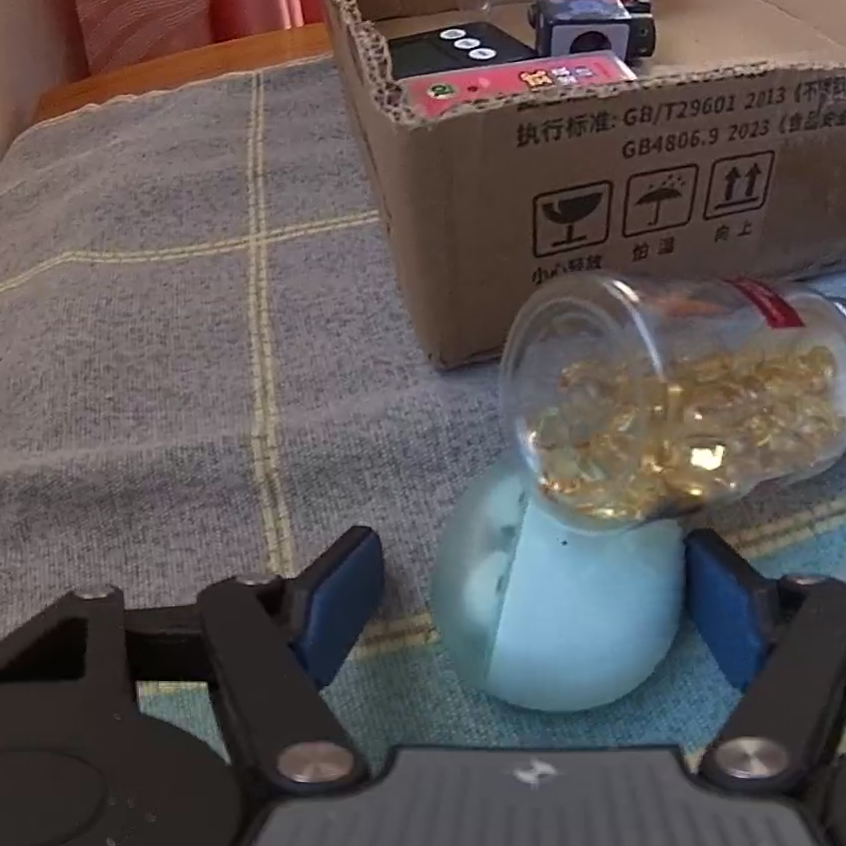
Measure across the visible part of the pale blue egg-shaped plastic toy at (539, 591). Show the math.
Real size ≈ 4.7 cm
Opposite edges: (438, 548), (670, 646)
Size in pixels = √((670 - 438)² + (646 - 548)²) = 252 px
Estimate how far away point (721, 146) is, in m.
0.176
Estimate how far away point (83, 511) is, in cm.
15.9
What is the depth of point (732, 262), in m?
0.208
